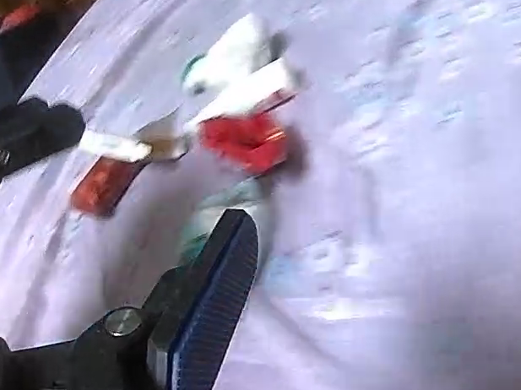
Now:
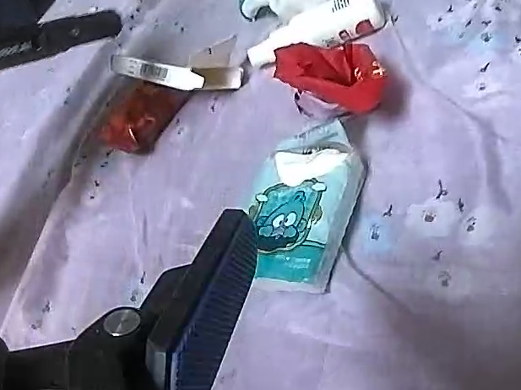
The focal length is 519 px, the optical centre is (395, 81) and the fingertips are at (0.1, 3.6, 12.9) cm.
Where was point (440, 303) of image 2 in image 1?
[325, 326]
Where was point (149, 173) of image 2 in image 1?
[110, 234]
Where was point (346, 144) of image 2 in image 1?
[256, 199]
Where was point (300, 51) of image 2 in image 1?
[218, 122]
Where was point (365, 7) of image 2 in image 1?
[277, 78]
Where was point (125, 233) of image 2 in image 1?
[90, 287]
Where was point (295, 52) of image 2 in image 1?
[214, 123]
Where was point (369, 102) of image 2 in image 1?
[269, 163]
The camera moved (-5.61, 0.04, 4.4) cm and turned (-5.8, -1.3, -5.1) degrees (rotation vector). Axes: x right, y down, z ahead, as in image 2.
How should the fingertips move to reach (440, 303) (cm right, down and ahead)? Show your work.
Same point in image 1: (325, 326)
Lens distortion: too large to triangulate
Estimated depth ≈ 19.8 cm
Right of the camera ≈ 1.8 cm
Down from the camera ≈ 9.1 cm
Offset = (right, down, depth) - fingertips = (1.8, 9.1, 19.8) - (0.1, 3.6, 12.9) = (1.7, 5.5, 6.9) cm
Between the fingers? no
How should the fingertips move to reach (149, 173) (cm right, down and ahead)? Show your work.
Same point in image 1: (110, 234)
Lens distortion: too large to triangulate
Estimated depth ≈ 32.2 cm
Right of the camera ≈ -16.8 cm
Down from the camera ≈ 6.2 cm
Offset = (right, down, depth) - fingertips = (-16.8, 6.2, 32.2) - (0.1, 3.6, 12.9) = (-16.9, 2.6, 19.3) cm
Between the fingers? no
